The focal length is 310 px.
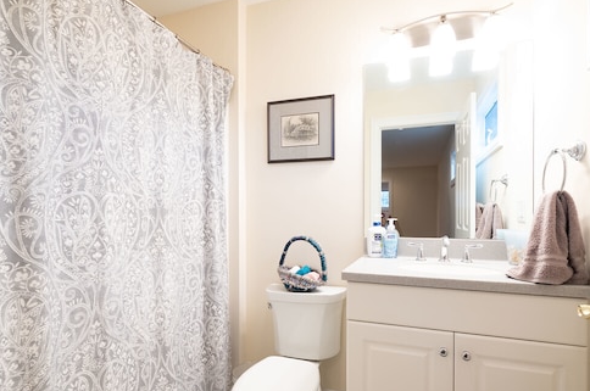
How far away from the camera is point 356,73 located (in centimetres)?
177

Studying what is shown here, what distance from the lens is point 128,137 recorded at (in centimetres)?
123

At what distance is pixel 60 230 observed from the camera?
962mm

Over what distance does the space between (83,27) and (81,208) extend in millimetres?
604

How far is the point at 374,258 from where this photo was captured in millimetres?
1593

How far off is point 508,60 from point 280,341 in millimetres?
1832

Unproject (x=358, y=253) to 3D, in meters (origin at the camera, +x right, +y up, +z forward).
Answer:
(0.37, -0.34, 1.72)

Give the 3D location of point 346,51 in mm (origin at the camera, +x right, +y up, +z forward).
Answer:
(296, 807, 1794)

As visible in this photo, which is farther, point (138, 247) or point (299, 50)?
point (299, 50)

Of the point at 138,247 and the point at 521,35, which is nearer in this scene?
the point at 138,247

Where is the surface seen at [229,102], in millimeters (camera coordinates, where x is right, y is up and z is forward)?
(-402, 566, 1955)

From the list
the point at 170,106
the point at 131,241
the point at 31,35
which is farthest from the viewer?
the point at 170,106

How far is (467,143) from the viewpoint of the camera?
1.60 meters

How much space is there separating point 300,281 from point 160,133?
0.97m

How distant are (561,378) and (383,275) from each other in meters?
0.62

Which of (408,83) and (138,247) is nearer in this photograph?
(138,247)

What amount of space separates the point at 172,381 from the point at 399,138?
5.43 feet

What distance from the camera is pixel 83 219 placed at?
103 centimetres

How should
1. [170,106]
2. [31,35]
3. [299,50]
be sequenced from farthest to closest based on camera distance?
[299,50], [170,106], [31,35]

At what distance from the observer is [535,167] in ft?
4.64

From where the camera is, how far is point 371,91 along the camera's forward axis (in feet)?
5.73

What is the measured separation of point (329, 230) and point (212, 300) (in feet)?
2.47

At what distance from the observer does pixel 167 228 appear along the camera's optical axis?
137 cm
